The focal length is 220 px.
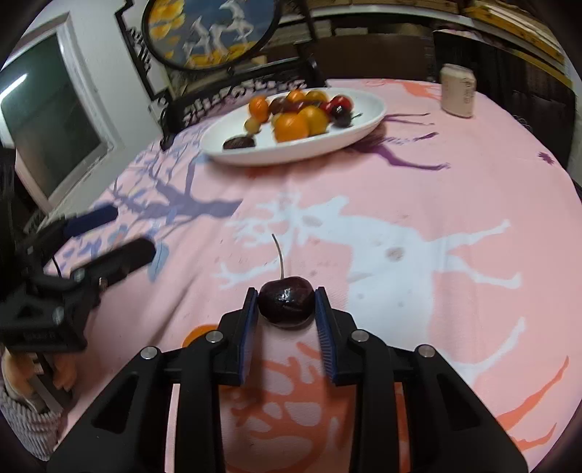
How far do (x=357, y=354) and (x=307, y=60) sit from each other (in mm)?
515

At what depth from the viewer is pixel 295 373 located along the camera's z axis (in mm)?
104

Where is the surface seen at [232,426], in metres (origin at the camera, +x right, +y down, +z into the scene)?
(-0.030, 0.103, 0.087)

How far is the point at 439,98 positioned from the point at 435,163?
0.301m

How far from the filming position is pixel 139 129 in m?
1.038

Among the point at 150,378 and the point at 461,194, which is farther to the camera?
the point at 461,194

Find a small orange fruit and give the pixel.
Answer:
[198,333]

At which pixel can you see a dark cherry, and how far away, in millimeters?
[286,302], 112 millimeters

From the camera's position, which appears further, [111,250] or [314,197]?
[314,197]

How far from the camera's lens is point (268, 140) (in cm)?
27.7

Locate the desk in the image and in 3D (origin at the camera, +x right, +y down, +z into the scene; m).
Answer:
(418,204), at (0.106, -0.027, 0.158)

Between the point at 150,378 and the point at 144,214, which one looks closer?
the point at 150,378

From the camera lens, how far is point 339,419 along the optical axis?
0.269 ft

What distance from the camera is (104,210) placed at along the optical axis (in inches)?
6.06

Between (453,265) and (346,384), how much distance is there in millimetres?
107

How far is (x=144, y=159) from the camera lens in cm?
42.7

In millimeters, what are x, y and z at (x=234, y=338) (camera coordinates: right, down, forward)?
(-21, 40, 81)

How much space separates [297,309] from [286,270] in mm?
41

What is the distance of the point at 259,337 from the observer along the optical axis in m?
0.123

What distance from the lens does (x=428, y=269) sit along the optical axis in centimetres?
12.2
